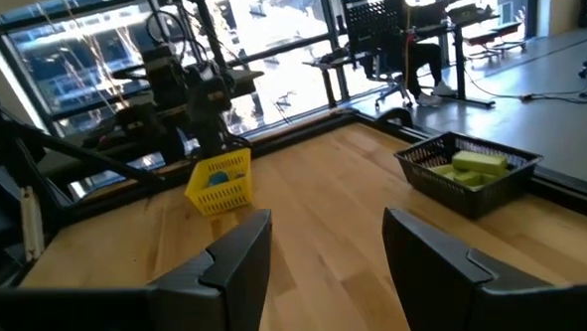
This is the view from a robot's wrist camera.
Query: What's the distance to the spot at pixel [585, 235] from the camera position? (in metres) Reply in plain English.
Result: The spot at pixel [585, 235] is at a depth of 0.33 m.
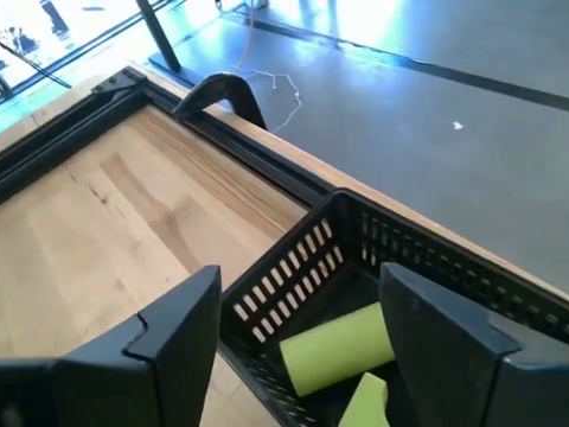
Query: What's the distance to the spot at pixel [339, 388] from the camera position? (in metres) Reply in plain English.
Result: The spot at pixel [339, 388] is at a depth of 0.20 m.
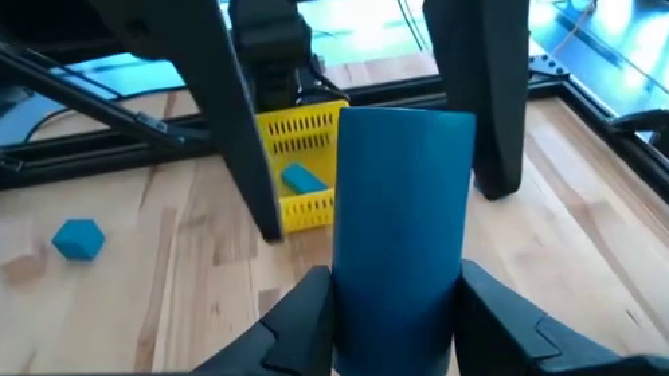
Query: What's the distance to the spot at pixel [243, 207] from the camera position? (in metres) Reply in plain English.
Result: The spot at pixel [243, 207] is at a depth of 0.48 m.
